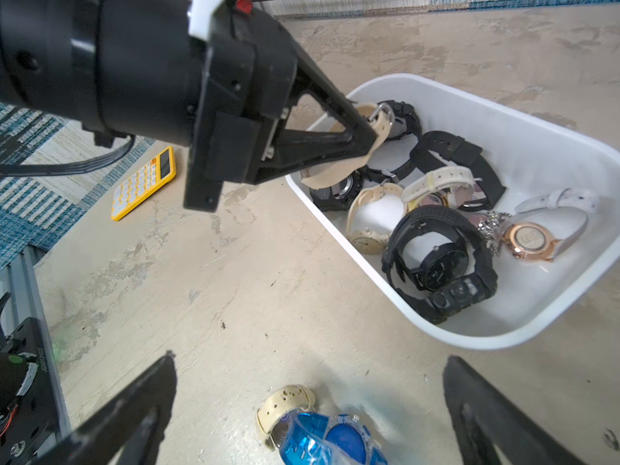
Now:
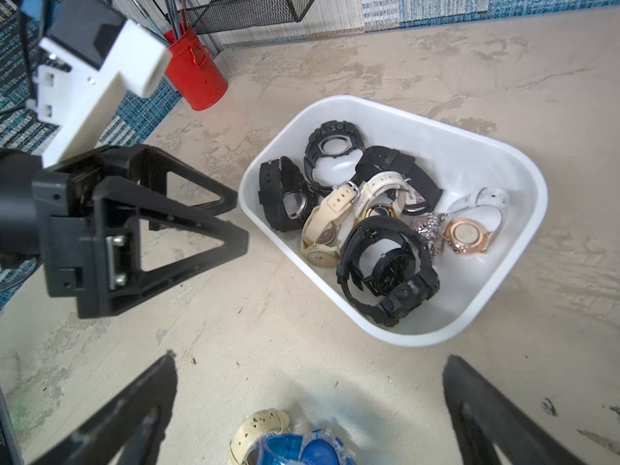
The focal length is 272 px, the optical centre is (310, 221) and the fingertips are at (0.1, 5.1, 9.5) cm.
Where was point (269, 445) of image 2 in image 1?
[300, 421]
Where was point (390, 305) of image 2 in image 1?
[442, 301]
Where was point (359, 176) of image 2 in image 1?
[412, 162]
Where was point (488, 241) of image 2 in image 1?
[557, 250]
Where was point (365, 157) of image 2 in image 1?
[423, 143]
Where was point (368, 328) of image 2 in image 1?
[415, 319]
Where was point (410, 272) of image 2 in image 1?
[460, 271]
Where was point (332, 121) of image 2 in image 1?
[389, 101]
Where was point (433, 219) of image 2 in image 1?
[494, 217]
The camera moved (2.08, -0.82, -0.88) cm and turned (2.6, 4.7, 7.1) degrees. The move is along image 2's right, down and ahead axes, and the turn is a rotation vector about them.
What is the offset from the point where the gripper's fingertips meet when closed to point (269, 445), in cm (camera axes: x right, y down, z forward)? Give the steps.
Match in image 1: (300, 421)
Lens distortion: small
Without the rotation = (300, 421) rotated by (-2.6, -4.7, -7.1) degrees = (303, 442)
Disparity in x = 303 − 269 = 34 px
Pixels from centre = 303 − 310 = -7 px
Depth = (focal length × move right − pixels from centre × move ahead) ÷ disparity = (272 × 2.08 − (-7) × (-0.88)) ÷ 34 = (565.76 − 6.16) ÷ 34 = 559.6 ÷ 34 = 16.5 cm
Right of the camera ≈ -2.5 cm
Down from the camera ≈ 12.7 cm
From the fingertips = (right, down, depth) − fingertips = (-2.5, 12.7, 16.5) − (0.1, 5.1, 9.5) = (-2.6, 7.6, 7.0) cm
Between the fingers? no
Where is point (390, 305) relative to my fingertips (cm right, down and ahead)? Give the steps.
Match in image 1: (442, 301)
Lens distortion: small
Without the rotation = (442, 301) rotated by (-2.6, -4.7, -7.1) degrees = (426, 296)
Disparity in x = 426 − 390 = 36 px
Pixels from centre = 426 − 310 = 116 px
Depth = (focal length × move right − pixels from centre × move ahead) ÷ disparity = (272 × 2.08 − 116 × (-0.88)) ÷ 36 = (565.76 − (-102.08)) ÷ 36 = 667.84 ÷ 36 = 18.6 cm
Right of the camera ≈ 5.5 cm
Down from the camera ≈ 5.4 cm
From the fingertips = (right, down, depth) − fingertips = (5.5, 5.4, 18.6) − (0.1, 5.1, 9.5) = (5.4, 0.3, 9.1) cm
Between the fingers? no
